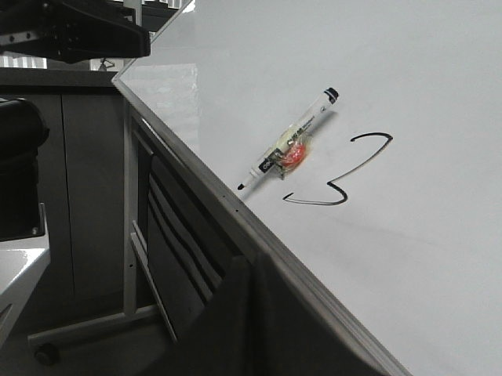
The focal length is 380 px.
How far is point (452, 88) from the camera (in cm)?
32.7
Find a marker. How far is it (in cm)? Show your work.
Pixel: (326, 99)
Endpoints: (239, 190), (335, 90)
Span in pixels = √((335 - 239)² + (190 - 90)²) = 139 px
True span ≈ 13.7 cm
Depth = focal length × true span / span in pixels = 380 × 13.7 / 139 = 37.5 cm
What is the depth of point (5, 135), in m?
0.41
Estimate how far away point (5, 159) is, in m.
0.42
